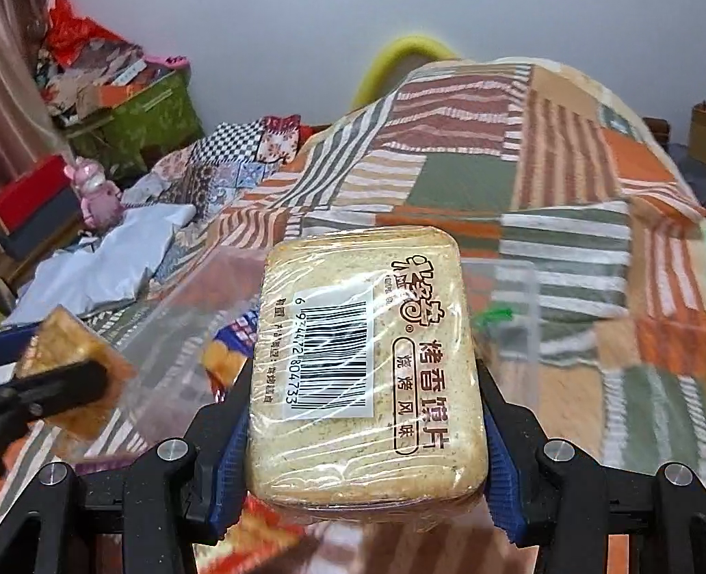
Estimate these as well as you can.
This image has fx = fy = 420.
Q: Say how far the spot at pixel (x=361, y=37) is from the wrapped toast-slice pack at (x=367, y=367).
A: 1527mm.
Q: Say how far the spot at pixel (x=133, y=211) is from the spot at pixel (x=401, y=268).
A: 1043mm.
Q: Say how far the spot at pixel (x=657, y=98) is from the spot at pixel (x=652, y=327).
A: 1404mm.
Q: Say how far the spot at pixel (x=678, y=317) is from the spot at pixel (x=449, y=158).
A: 306mm.
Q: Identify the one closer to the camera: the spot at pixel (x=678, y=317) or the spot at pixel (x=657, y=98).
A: The spot at pixel (x=678, y=317).
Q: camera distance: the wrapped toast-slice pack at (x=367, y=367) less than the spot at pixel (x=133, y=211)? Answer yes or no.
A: Yes.
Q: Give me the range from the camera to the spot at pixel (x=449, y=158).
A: 468mm.
